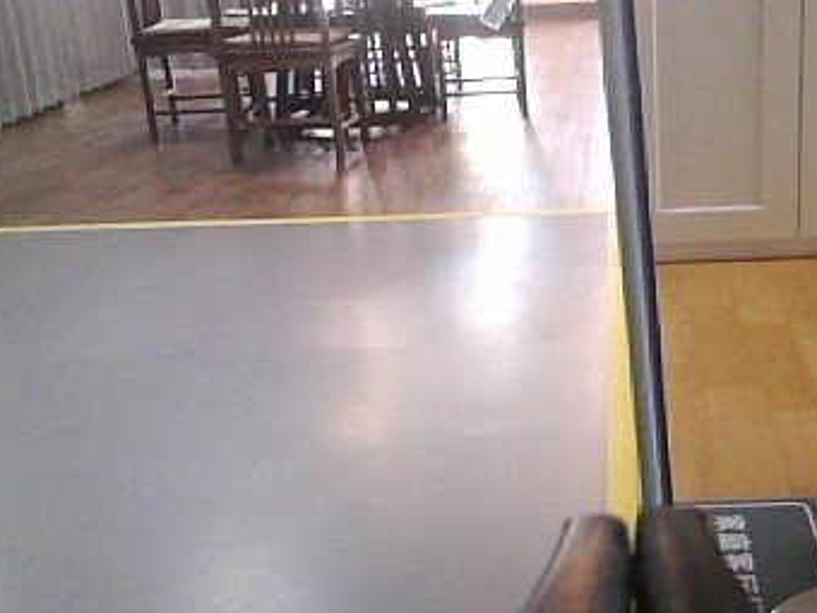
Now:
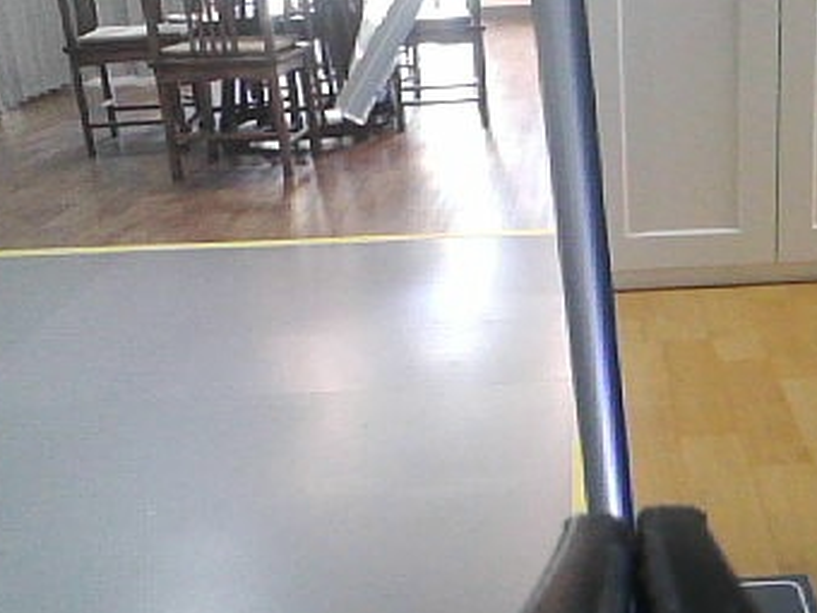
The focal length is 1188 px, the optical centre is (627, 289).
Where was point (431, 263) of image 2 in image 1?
[474, 238]
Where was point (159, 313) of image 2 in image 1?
[227, 280]
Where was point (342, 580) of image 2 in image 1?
[402, 499]
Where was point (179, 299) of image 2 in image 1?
[244, 268]
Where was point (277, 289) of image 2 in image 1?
[334, 260]
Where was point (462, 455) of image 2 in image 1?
[506, 400]
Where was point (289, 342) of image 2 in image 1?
[347, 305]
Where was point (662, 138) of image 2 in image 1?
[691, 121]
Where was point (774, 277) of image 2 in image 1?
[795, 253]
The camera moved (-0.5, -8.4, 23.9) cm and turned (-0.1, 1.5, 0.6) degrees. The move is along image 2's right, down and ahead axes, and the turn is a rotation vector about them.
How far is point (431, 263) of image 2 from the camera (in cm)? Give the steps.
Same point in image 1: (474, 238)
Lens distortion: small
Without the rotation = (474, 238) rotated by (0.1, -1.5, -0.6) degrees = (442, 238)
Parallax in y = 238 - 263 = -25 px
Pixels from centre = 238 - 289 = -51 px
Depth = (focal length × move down - pixels from centre × move ahead) / parallax = (1188 × (-8.4) - (-51) × 23.9) / (-25) = (-9979.2 - (-1218.9)) / (-25) = -8760.3 / (-25) = 350.4 cm
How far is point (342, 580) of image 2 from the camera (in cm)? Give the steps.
Same point in image 1: (402, 499)
Lens distortion: small
Without the rotation = (402, 499) rotated by (0.1, -1.5, -0.6) degrees = (372, 500)
Parallax in y = 500 - 580 = -80 px
Pixels from centre = 500 - 289 = 211 px
Depth = (focal length × move down - pixels from centre × move ahead) / parallax = (1188 × (-8.4) - 211 × 23.9) / (-80) = (-9979.2 - 5042.9) / (-80) = -15022.1 / (-80) = 187.8 cm
